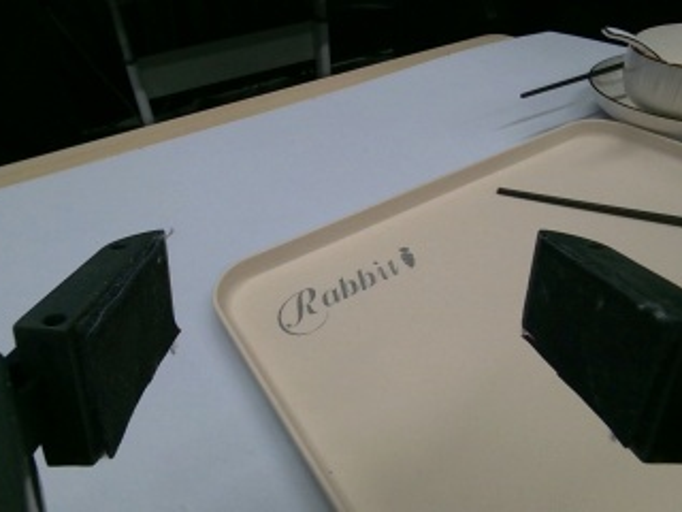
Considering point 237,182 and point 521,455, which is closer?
point 521,455

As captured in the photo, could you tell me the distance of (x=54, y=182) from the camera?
401mm

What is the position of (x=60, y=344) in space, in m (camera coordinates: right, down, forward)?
(-0.041, 0.013, 0.065)

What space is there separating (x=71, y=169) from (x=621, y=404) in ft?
1.519

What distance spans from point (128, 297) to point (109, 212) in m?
0.321

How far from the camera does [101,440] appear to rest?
0.072 m

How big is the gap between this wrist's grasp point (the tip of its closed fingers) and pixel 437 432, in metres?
0.133

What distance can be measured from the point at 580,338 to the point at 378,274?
0.204m

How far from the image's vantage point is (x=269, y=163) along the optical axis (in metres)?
0.413

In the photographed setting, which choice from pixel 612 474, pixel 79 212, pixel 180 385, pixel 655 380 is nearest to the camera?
pixel 655 380

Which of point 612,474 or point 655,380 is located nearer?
point 655,380

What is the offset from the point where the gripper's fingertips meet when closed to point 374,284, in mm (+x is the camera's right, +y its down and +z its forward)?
(16, 16, 175)

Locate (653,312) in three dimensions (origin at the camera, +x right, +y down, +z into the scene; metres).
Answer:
(0.050, 0.009, 0.076)

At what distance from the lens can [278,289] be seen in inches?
11.24

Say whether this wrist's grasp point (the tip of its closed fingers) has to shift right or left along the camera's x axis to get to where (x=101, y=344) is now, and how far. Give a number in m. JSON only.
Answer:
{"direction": "left", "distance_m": 0.042}

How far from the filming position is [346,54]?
6.758 ft

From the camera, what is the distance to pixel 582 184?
1.192 ft

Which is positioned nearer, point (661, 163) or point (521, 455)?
point (521, 455)

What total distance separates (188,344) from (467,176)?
243 mm

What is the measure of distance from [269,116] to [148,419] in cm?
35.6

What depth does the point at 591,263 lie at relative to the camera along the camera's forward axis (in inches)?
3.57

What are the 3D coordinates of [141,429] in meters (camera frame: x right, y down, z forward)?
(-0.096, 0.083, 0.217)

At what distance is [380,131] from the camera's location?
1.491 ft

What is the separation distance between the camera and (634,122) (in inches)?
15.91

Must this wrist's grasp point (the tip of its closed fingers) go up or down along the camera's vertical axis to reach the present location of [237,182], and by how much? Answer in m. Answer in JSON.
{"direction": "up", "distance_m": 0.065}

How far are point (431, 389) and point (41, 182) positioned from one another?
1.254ft

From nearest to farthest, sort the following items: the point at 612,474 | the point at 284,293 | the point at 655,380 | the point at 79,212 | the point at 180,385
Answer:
the point at 655,380 < the point at 612,474 < the point at 180,385 < the point at 284,293 < the point at 79,212
